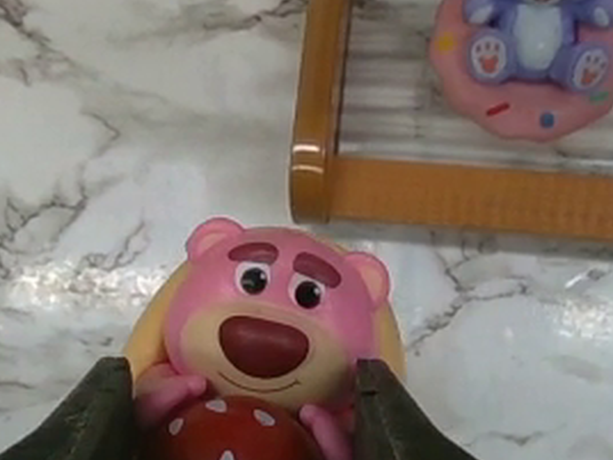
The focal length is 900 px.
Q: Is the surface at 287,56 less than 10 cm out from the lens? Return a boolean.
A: false
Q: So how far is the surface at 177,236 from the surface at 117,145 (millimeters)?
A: 42 mm
